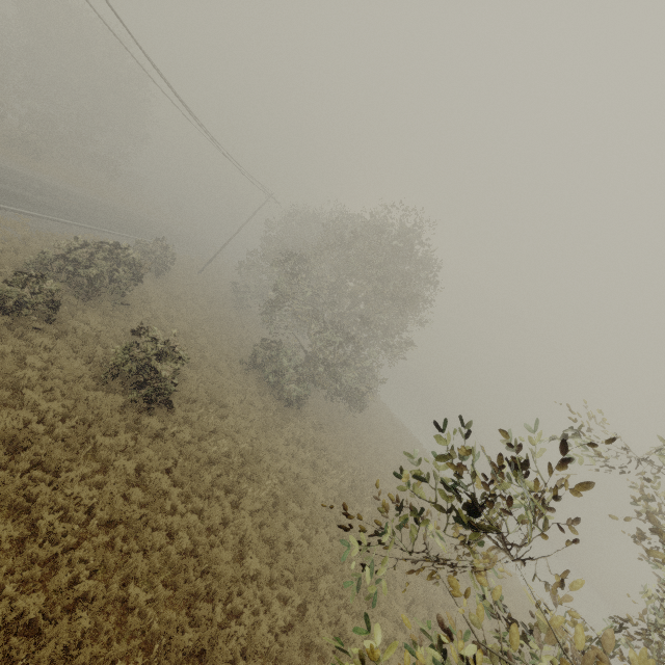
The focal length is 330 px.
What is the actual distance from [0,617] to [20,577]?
875 millimetres

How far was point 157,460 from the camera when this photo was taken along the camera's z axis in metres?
10.5

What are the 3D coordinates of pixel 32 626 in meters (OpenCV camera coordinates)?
(-5.50, 5.39, 6.11)

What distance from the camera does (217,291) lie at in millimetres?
34875

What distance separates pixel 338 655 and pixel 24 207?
28328 mm

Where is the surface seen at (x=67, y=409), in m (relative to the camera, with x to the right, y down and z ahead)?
(-8.19, 2.39, 10.26)

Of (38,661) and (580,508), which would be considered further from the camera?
(580,508)

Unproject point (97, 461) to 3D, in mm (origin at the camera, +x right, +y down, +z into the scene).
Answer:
(-6940, 3815, 9805)

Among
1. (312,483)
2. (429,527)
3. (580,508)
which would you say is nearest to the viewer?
(429,527)

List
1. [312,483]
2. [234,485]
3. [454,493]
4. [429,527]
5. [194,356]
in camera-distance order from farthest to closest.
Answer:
[194,356]
[312,483]
[234,485]
[429,527]
[454,493]

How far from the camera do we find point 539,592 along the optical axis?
82.2ft

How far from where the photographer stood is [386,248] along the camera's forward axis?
67.2ft

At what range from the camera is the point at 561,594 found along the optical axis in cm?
2775

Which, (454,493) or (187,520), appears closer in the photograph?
(454,493)

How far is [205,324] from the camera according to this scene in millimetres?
24375

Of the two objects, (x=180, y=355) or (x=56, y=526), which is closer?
(x=56, y=526)

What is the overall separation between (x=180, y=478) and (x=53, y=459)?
3.56 m

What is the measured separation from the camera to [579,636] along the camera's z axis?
3.12 meters

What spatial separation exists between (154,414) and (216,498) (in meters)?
4.17
